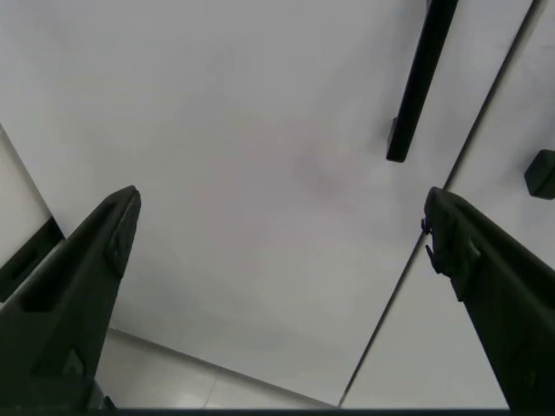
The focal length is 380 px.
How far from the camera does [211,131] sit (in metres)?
0.25

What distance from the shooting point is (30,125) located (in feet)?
1.02

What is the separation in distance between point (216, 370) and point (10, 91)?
55.7cm

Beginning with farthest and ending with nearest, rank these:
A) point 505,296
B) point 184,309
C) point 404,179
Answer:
point 184,309 → point 404,179 → point 505,296

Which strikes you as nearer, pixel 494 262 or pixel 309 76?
pixel 494 262

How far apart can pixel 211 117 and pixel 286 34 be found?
0.249 feet

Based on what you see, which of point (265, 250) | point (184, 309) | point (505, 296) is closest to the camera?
point (505, 296)

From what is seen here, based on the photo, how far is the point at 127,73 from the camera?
235 millimetres

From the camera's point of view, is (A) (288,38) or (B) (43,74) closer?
(A) (288,38)

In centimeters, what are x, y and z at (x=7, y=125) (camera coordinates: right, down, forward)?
(-24.2, -7.4, 32.2)

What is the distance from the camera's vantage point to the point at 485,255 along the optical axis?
0.09 m

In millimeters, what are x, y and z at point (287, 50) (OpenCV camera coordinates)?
(5, -80, 192)

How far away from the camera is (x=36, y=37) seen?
23.8 cm

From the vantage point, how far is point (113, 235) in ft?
0.31

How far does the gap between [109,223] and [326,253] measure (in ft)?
0.74

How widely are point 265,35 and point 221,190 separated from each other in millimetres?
127

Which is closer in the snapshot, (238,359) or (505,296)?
(505,296)

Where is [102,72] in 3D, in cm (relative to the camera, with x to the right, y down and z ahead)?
(-11.6, -8.9, 24.1)

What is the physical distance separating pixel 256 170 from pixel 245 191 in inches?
0.98

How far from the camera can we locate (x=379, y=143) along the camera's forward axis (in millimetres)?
218

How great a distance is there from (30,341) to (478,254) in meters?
0.10

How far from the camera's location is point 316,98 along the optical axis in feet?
0.68

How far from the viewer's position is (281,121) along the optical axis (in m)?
0.23
